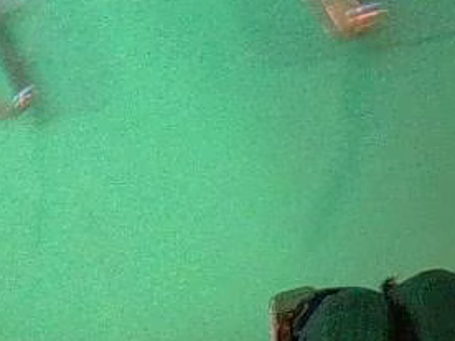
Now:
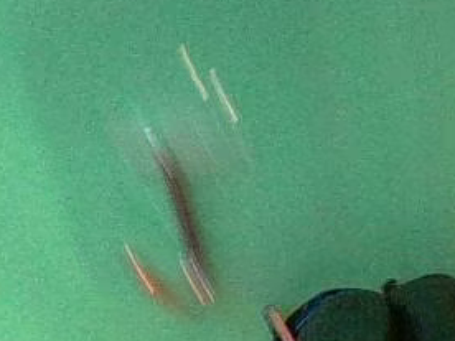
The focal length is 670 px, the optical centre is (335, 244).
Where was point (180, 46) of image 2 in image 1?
out of view
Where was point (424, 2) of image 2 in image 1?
out of view
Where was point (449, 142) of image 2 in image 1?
out of view
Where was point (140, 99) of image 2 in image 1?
out of view
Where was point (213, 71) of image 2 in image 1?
out of view
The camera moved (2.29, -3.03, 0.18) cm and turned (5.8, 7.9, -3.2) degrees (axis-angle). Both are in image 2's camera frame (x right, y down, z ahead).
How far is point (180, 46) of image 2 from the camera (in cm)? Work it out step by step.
Same point in image 1: out of view, so can't triangulate
Depth: about 10.9 cm
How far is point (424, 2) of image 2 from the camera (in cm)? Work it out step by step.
Same point in image 1: out of view, so can't triangulate
Depth: about 9.8 cm
